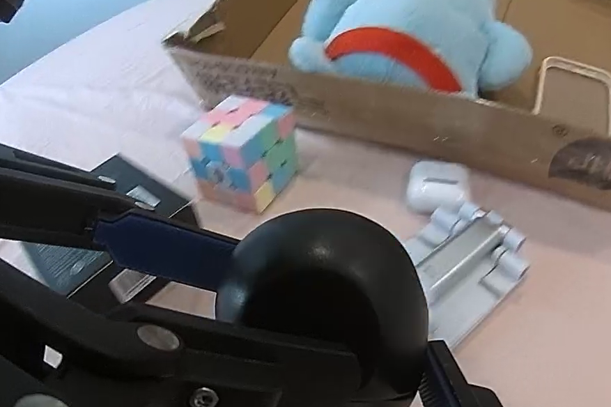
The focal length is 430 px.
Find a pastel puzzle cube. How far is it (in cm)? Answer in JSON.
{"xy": [239, 148], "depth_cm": 24.8}
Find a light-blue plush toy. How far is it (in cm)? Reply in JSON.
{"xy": [421, 28], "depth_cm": 25.6}
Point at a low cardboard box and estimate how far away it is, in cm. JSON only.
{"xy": [591, 1], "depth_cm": 37.6}
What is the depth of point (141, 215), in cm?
11.9
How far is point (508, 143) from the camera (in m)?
0.249
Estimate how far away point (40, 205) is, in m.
0.102
